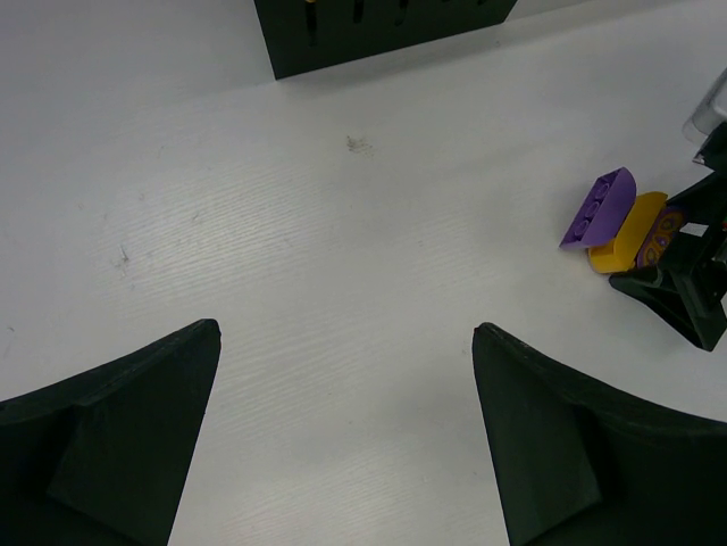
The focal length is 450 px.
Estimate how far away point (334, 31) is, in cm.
29.7
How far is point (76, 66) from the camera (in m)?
0.333
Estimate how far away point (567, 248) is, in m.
0.343
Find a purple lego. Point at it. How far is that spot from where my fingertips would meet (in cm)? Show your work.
Where the fingertips would meet: pixel (342, 331), depth ≈ 14.9 cm
Purple lego: pixel (607, 205), depth ≈ 31.8 cm
Ahead = object depth − fingertip depth = 31.8 − 14.9 = 16.9 cm
Right of the fingertips ≈ 18.5 cm
Down from the fingertips ≈ -7.1 cm
Distance = √(ahead² + right² + down²) = √(16.9² + 18.5² + (-7.1)²) = 26.0 cm
